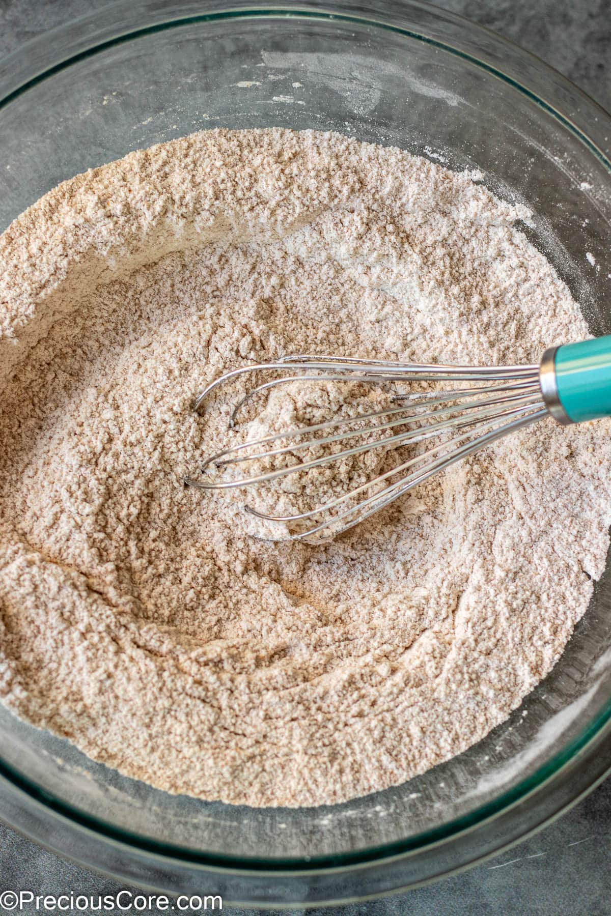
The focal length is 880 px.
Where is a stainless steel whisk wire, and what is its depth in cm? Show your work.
Pixel: (451, 407)
Opposite edges: (185, 481), (542, 396)
Size in the image = √((542 - 185)² + (481 - 396)²) = 367 px
Real size ≈ 13.0 cm
Distance from the camera = focal length × real size / size in the image = 880 × 13.0 / 367 = 31.2 cm
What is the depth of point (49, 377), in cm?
32.0
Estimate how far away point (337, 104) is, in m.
0.337
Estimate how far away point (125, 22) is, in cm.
32.4
